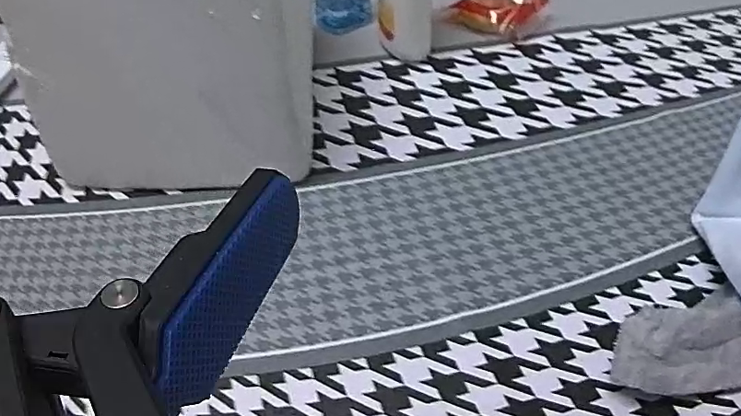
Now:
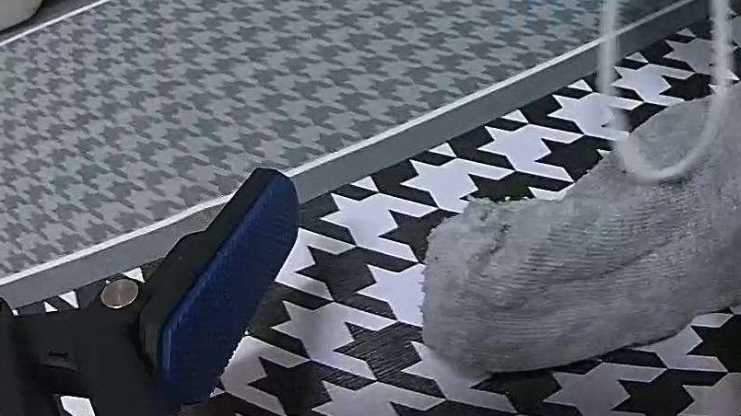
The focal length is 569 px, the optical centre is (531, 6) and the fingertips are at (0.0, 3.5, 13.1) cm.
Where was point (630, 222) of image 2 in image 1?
[724, 320]
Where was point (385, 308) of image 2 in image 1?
[581, 371]
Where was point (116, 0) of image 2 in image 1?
[376, 181]
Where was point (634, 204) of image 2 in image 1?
[726, 311]
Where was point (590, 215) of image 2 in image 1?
[703, 315]
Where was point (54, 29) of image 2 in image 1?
[324, 193]
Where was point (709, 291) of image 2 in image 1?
out of view
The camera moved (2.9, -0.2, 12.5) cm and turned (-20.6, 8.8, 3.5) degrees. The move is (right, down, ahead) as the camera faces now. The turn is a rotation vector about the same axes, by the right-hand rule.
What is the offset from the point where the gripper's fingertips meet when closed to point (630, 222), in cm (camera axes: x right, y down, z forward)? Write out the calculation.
Match in image 1: (724, 320)
Lens distortion: too large to triangulate
Depth: about 11.8 cm
Right of the camera: about 2.2 cm
Down from the camera: about 4.8 cm
Offset = (right, down, depth) - fingertips = (2.2, 4.8, 11.8) - (0.0, 3.5, 13.1) = (2.2, 1.3, -1.3) cm
Between the fingers? maybe
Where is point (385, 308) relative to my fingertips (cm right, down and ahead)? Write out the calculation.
Match in image 1: (581, 371)
Lens distortion: too large to triangulate
Depth: about 12.1 cm
Right of the camera: about -3.5 cm
Down from the camera: about 7.4 cm
Offset = (right, down, depth) - fingertips = (-3.5, 7.4, 12.1) - (0.0, 3.5, 13.1) = (-3.5, 3.9, -1.0) cm
Between the fingers? no
